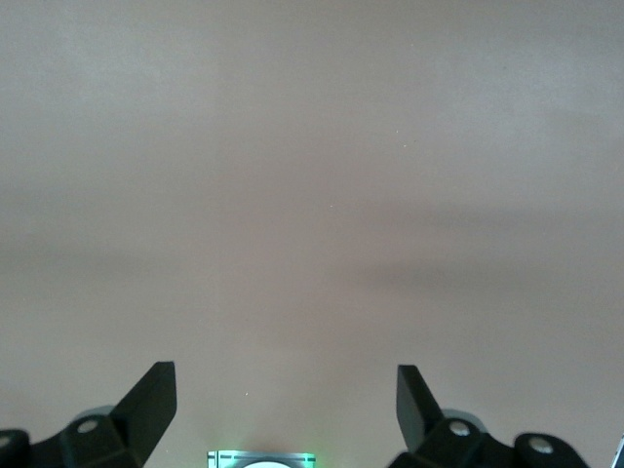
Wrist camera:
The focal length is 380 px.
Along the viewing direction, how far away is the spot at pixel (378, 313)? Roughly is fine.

Approx. 60 cm

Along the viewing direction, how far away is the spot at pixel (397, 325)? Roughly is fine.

Approx. 61 cm

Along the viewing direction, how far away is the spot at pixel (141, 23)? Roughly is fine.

Approx. 47 cm

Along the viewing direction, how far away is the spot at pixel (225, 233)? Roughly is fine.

Approx. 56 cm

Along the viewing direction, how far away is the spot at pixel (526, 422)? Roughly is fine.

Approx. 67 cm

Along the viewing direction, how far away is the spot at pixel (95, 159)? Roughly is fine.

Approx. 52 cm

